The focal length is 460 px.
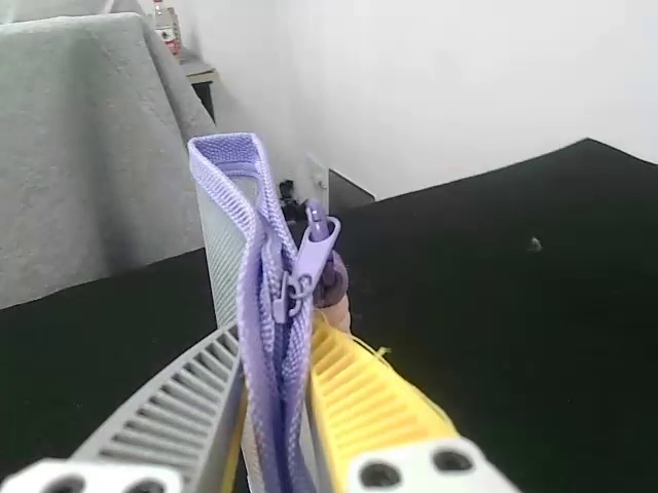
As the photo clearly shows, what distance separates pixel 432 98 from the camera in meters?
1.023

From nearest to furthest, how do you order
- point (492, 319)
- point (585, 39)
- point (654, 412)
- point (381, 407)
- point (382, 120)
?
point (381, 407) < point (654, 412) < point (492, 319) < point (585, 39) < point (382, 120)

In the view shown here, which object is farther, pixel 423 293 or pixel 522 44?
pixel 522 44

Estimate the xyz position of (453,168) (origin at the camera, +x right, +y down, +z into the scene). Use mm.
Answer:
(279, -169, 1033)

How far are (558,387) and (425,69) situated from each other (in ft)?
2.714

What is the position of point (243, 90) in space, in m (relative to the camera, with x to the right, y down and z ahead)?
(-0.353, -0.640, 1.930)

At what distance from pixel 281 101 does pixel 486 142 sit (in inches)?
43.20

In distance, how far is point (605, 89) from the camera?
2.163 ft

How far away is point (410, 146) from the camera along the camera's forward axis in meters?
1.157

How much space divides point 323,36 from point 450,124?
2.031 ft

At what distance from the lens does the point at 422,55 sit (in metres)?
1.015

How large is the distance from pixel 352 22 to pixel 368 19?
0.083 m

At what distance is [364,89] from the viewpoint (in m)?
1.276

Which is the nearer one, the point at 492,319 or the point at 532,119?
the point at 492,319

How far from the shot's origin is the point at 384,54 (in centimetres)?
114.3

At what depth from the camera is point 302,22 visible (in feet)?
4.886

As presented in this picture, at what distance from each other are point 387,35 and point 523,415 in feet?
3.258

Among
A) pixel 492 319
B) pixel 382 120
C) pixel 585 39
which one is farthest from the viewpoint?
pixel 382 120

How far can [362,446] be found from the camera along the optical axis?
3.25 inches

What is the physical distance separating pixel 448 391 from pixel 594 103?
53.4cm

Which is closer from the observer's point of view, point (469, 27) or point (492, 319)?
point (492, 319)

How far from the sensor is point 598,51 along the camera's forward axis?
0.651 metres

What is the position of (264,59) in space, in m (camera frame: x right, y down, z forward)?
(-0.243, -0.711, 1.779)
